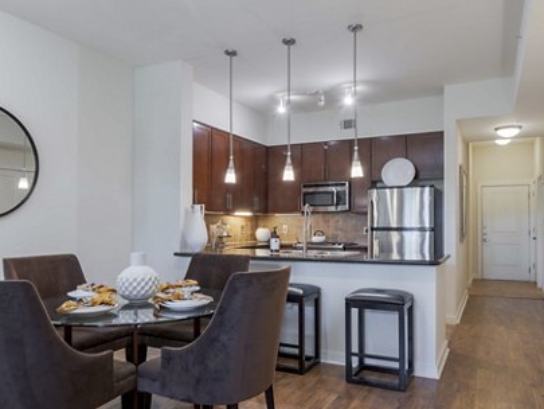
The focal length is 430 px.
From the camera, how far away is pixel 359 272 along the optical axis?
3504 millimetres

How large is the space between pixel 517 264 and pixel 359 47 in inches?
261

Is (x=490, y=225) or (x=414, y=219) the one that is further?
(x=490, y=225)

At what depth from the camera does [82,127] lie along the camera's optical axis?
13.6 feet

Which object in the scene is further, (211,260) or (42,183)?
(42,183)

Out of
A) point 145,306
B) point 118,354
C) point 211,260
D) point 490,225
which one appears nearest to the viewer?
point 145,306

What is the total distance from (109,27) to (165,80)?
864mm

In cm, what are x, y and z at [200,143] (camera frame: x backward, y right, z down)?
(-496, -80, -69)

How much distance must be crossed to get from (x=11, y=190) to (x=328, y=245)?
12.5ft

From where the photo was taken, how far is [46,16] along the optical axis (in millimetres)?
3614

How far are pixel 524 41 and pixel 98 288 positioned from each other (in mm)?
3218

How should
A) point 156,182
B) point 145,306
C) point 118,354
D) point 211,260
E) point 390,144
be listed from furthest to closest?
point 390,144 > point 156,182 > point 118,354 > point 211,260 > point 145,306

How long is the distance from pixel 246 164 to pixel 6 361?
4483mm

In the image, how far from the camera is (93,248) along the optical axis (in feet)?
13.7

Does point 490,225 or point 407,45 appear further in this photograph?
point 490,225

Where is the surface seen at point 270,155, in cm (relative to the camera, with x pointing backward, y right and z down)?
(-655, -1, -73)

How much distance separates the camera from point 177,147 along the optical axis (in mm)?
4430

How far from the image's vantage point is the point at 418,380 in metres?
3.18

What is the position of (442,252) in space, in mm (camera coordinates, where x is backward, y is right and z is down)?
(-5163, 2077, 582)

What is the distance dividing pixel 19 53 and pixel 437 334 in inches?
159

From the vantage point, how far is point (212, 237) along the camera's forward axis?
18.2ft

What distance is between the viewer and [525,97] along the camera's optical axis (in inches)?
165

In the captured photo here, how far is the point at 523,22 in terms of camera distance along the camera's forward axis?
9.94 ft
